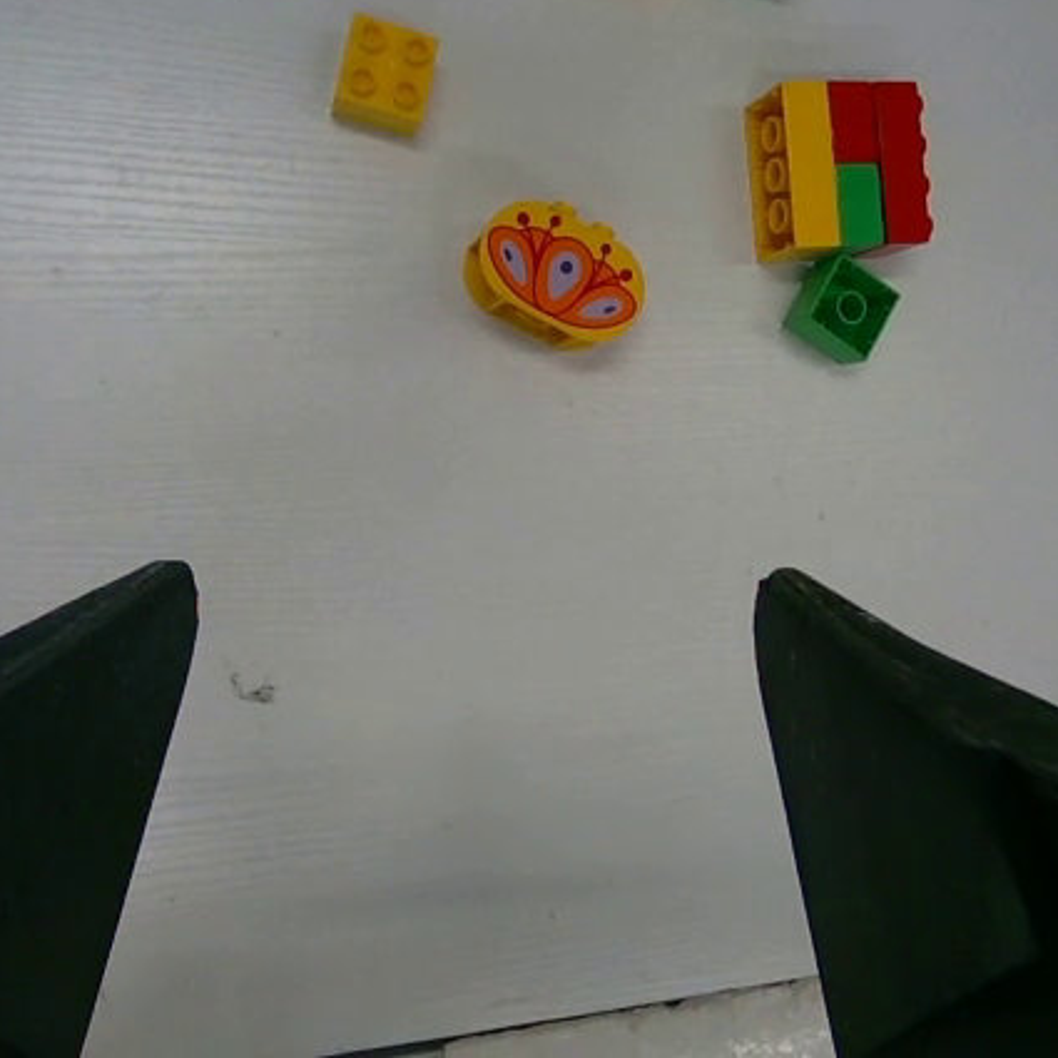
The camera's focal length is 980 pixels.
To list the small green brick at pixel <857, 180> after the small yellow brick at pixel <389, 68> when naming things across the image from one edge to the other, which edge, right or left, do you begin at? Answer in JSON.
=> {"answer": "left"}
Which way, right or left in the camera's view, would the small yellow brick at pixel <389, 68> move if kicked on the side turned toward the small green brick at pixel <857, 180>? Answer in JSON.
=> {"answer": "left"}
